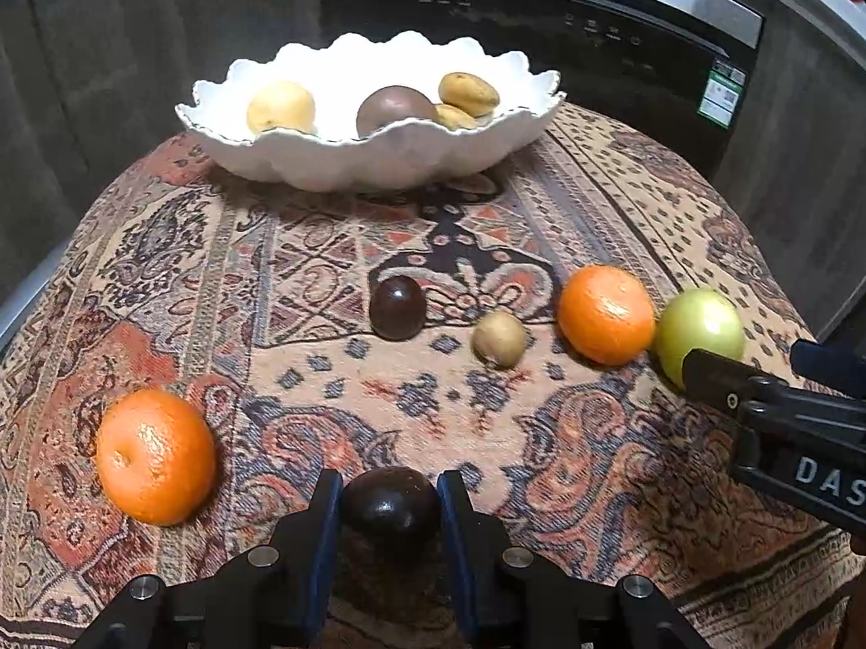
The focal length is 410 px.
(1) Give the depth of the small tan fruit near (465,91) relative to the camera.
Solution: 25 cm
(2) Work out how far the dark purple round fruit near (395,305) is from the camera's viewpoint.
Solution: 17 cm
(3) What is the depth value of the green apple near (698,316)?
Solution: 14 cm
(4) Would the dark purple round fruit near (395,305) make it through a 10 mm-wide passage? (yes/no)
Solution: No
